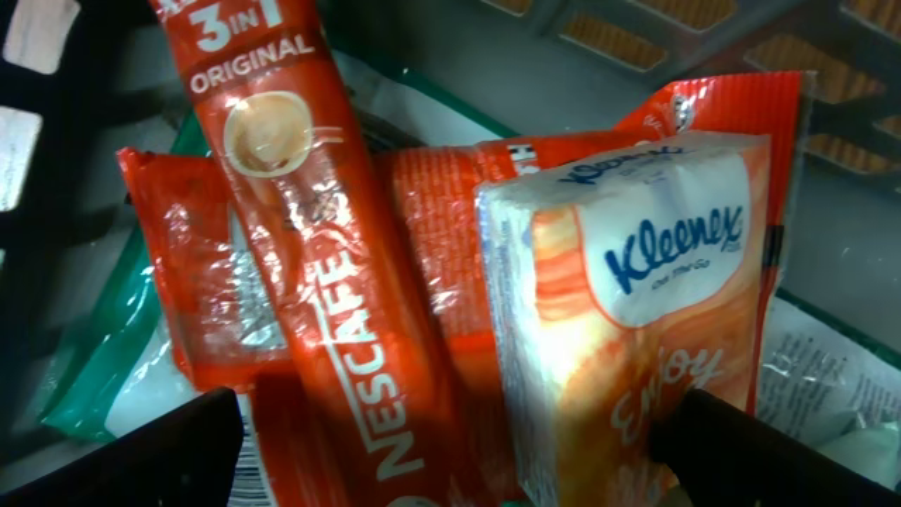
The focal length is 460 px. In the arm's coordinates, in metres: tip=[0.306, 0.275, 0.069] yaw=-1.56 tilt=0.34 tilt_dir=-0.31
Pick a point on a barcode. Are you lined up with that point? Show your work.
Barcode: pixel (251, 476)
Spot straight below the gripper: (449, 416)
Offset right in the image ≈ -0.046 m
Offset up in the image ≈ -0.022 m
Image right, in the arm's axes = (cos(yaw), sin(yaw)) = (cos(-1.56), sin(-1.56)) = (0.011, -1.000)
Image up, in the arm's axes = (-sin(yaw), cos(yaw)) = (1.000, 0.011)
Move = offset right * image right + offset up * image up = -0.046 * (0.011, -1.000) + (-0.022) * (1.000, 0.011) = (-0.023, 0.046) m
Target = tip + move = (0.306, 0.275) + (-0.023, 0.046) = (0.283, 0.321) m
Length of the move = sqrt((-0.023)^2 + 0.046^2) = 0.051 m
Lined up (within 0.02 m)? 0.051 >= 0.02, so no
